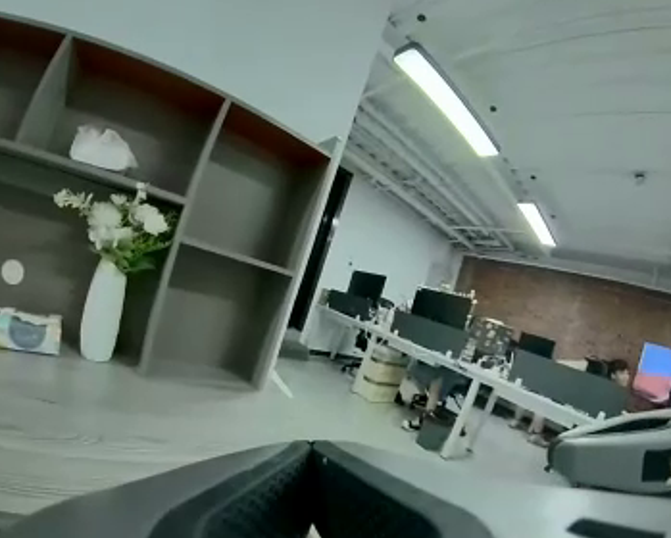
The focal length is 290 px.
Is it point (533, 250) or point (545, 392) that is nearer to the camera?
point (545, 392)

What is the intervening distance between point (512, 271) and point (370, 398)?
11.904 ft

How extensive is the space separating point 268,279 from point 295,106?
17.36 inches

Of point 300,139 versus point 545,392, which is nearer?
point 300,139

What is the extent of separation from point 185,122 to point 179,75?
129 mm

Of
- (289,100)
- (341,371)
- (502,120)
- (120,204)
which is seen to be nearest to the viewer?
(120,204)

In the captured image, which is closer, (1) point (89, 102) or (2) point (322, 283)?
(1) point (89, 102)

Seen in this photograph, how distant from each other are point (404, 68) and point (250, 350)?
1.858m

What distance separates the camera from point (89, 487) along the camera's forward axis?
17.6 cm

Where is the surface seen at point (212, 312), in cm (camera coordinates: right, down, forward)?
(-28.3, 9.6, 62.5)

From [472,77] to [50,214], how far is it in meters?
2.639

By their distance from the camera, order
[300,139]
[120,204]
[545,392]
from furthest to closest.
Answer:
[545,392]
[300,139]
[120,204]

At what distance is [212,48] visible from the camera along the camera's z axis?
0.549m

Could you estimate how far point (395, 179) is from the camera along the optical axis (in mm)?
4031

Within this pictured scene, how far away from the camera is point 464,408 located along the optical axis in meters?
2.025

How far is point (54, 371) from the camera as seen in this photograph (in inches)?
12.79

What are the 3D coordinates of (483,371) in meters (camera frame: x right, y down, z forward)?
(1.140, 0.756, 2.017)

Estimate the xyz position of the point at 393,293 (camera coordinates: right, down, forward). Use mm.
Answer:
(930, 377, 4632)

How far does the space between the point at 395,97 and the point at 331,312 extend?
243.5 centimetres

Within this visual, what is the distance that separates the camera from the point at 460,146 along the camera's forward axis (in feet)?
9.596

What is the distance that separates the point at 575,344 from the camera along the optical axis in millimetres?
3696

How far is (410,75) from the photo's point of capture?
168.8cm

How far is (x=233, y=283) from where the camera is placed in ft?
2.138
